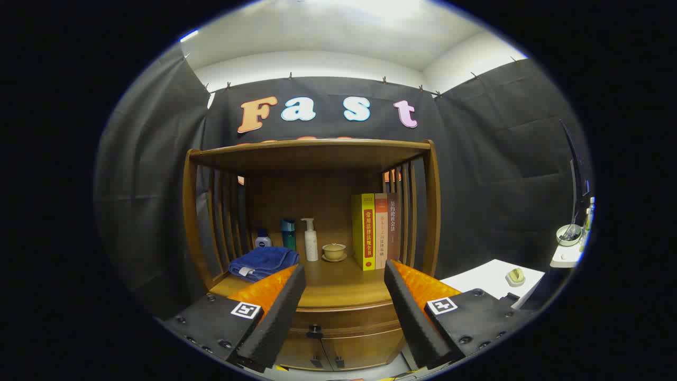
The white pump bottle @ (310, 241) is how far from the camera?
Around 0.62 m
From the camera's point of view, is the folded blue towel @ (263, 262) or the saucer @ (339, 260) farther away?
The saucer
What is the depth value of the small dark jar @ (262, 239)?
Around 0.59 m
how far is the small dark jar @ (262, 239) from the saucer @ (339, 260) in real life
Around 0.30 m
